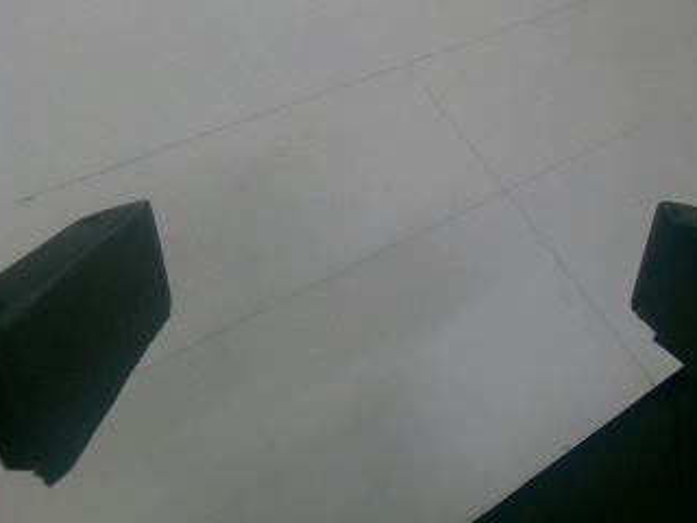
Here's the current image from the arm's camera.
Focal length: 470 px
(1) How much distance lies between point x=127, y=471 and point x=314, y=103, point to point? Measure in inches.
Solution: Looks like 7.2 inches.
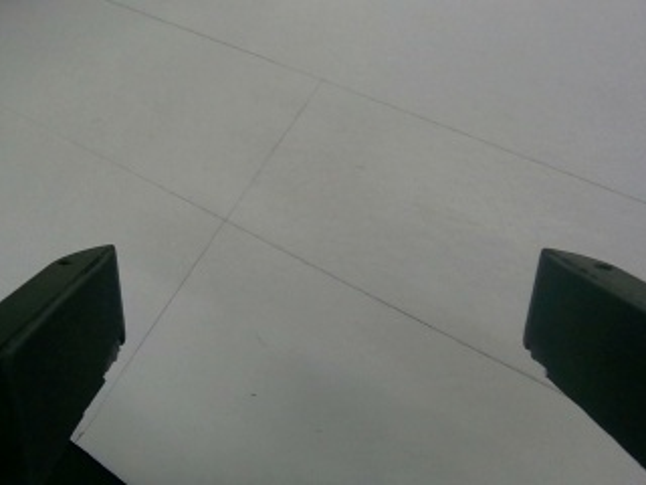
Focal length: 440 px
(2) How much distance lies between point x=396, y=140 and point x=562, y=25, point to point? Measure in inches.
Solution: Looks like 4.5 inches.
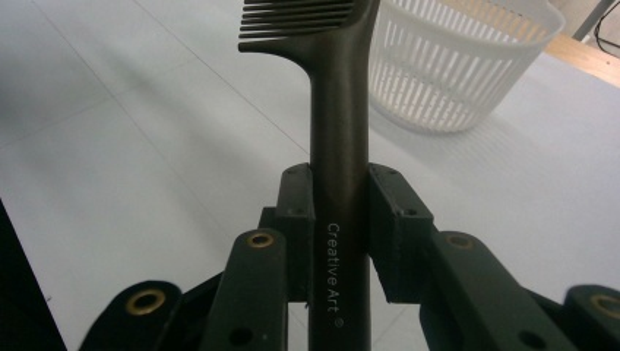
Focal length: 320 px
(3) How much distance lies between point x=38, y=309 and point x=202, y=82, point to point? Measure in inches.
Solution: Looks like 8.6 inches.
